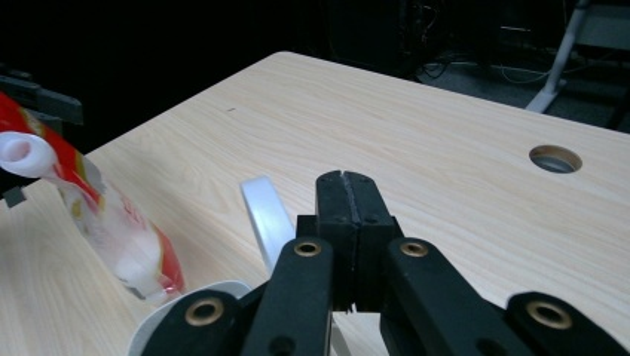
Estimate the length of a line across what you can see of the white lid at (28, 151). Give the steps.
Physical size ≈ 2.1 cm
Opposite edges: (28, 134), (28, 177)
Apparent size = 177 - 134 = 43 px
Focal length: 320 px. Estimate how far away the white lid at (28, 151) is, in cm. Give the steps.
Distance = focal length * physical size / apparent size = 320 * 2.1 / 43 = 15.6 cm
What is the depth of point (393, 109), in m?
0.47
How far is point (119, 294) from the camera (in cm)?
31.1
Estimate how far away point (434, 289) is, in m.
0.06
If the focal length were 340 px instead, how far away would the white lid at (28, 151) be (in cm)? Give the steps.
Distance = focal length * physical size / apparent size = 340 * 2.1 / 43 = 16.6 cm
